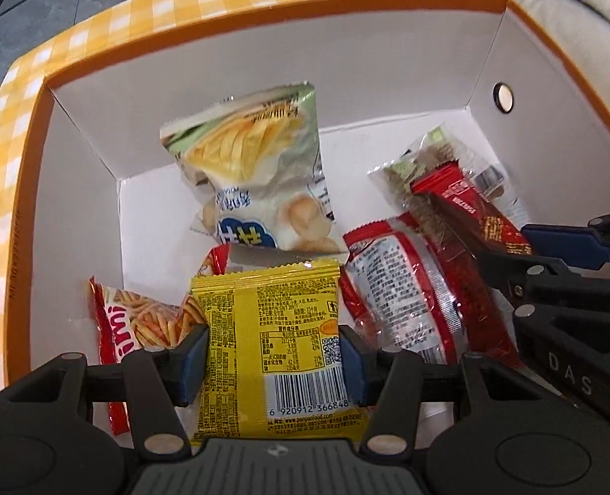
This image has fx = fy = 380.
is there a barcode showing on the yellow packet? Yes, there is.
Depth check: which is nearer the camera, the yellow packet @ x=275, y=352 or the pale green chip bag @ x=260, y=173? the yellow packet
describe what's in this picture A black gripper is around a yellow snack packet in a white-lined box with an orange rim, with other snack packets lying around it.
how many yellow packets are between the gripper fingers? There is one yellow packet between the fingers.
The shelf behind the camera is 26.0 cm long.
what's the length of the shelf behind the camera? The shelf is 26.0 cm long.
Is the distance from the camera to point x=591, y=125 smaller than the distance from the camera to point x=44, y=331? nope
